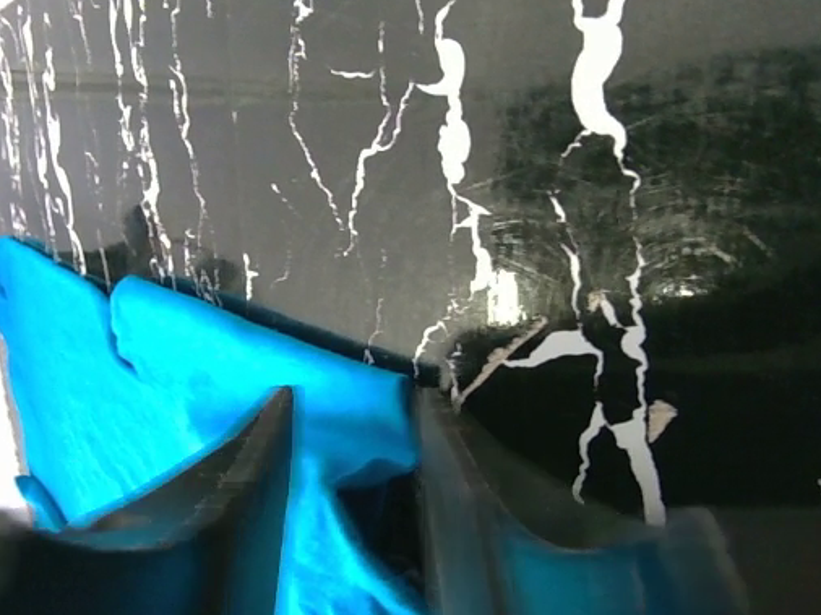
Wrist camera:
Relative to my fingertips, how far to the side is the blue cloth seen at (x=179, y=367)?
left: 6.9 cm

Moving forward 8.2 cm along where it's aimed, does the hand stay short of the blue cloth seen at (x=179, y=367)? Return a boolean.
false

